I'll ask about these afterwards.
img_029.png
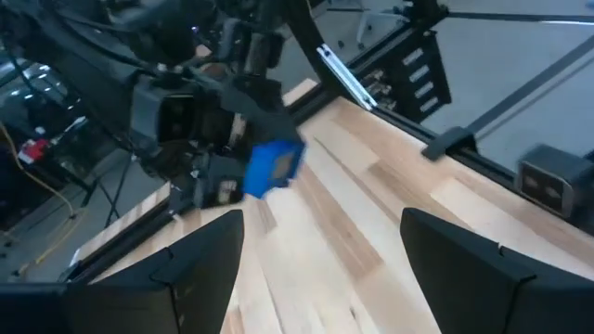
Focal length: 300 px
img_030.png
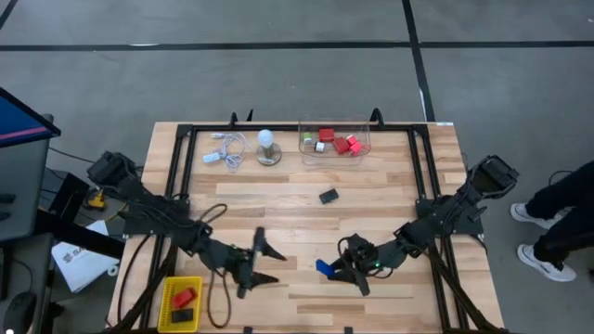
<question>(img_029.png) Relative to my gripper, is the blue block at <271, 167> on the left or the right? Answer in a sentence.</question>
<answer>Aligning the TCP with the blue block at <271, 167> requires a shift to the left.</answer>
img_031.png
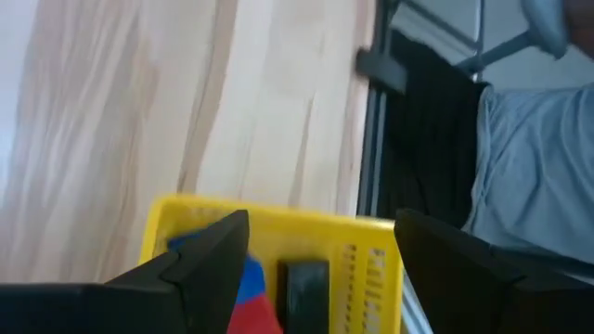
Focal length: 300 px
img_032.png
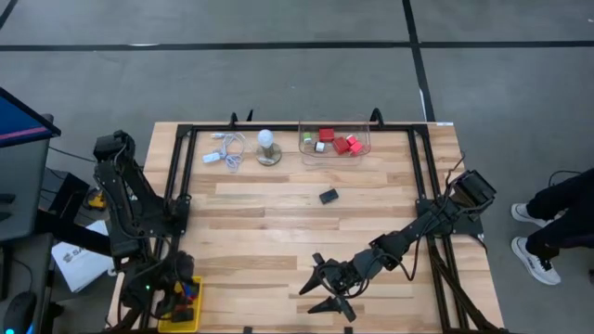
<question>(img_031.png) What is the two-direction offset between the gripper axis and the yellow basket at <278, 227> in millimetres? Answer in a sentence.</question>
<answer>The alignment correction needed for the yellow basket at <278, 227> in the gripper's frame is 25 mm left and 55 mm down.</answer>
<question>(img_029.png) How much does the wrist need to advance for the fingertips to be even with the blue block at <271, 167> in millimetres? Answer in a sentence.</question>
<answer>For the fingertips to be even with the blue block at <271, 167>, the arm must advance 95 mm.</answer>
